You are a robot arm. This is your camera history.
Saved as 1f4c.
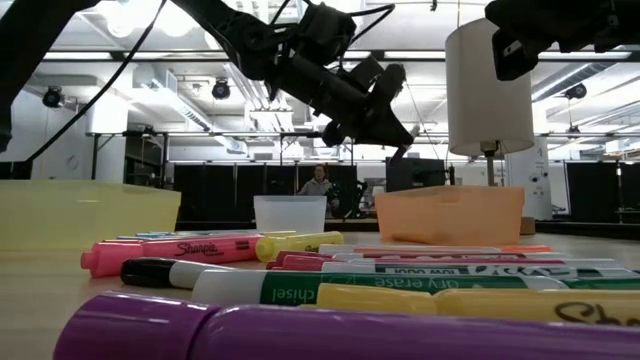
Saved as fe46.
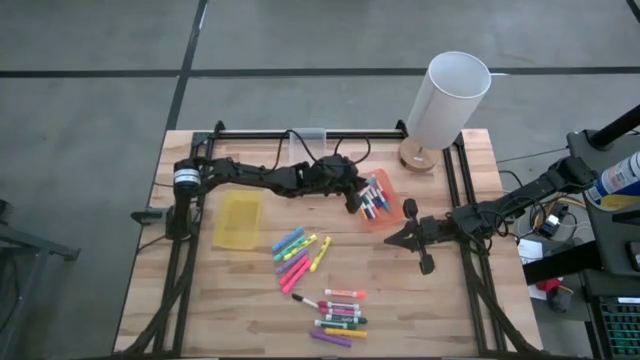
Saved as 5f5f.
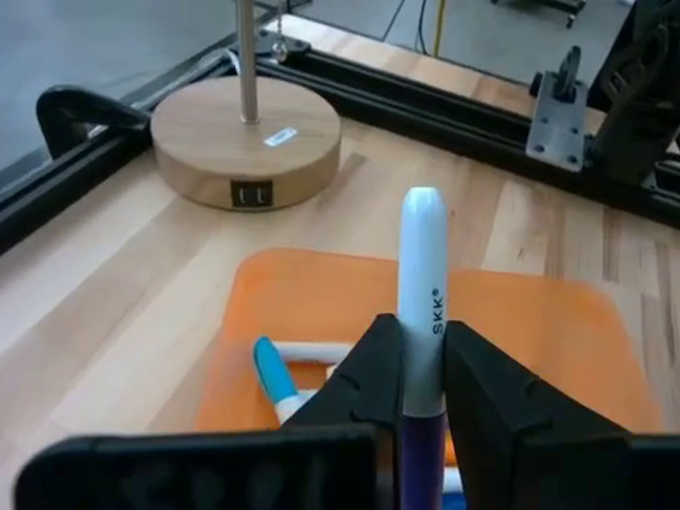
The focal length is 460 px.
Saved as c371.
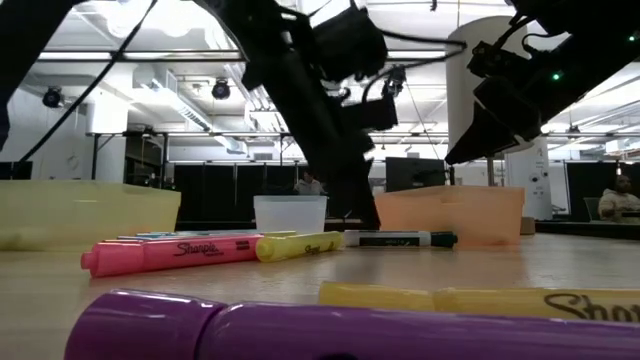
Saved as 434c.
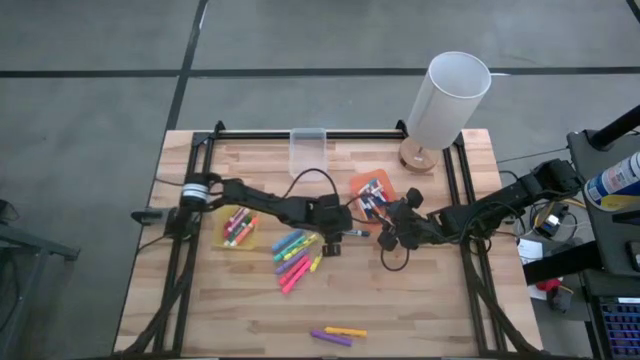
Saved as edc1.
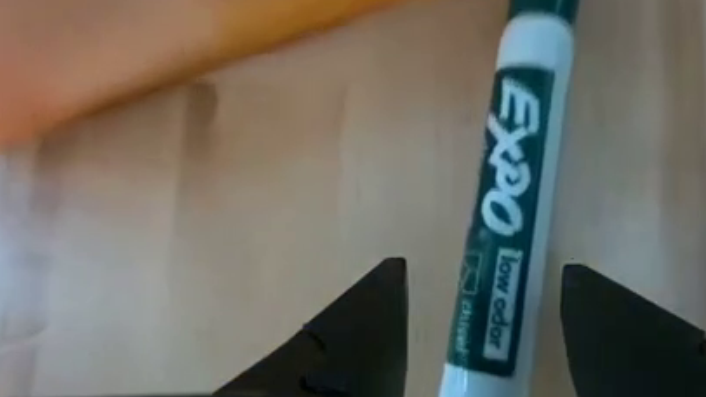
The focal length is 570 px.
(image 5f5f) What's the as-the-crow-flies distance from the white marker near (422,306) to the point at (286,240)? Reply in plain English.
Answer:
My estimate is 23.2 centimeters.
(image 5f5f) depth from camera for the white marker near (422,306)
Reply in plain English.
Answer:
9.7 centimeters.
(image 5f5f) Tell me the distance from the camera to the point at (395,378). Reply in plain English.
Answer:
About 7.4 centimeters.
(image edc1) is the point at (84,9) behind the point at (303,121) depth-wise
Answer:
No.
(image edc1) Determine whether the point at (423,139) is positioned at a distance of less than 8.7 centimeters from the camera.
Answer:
No.
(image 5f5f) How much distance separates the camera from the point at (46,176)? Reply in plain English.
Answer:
Roughly 32.2 centimeters.
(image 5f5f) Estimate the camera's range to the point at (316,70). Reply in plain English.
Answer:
The depth is 47.5 centimeters.
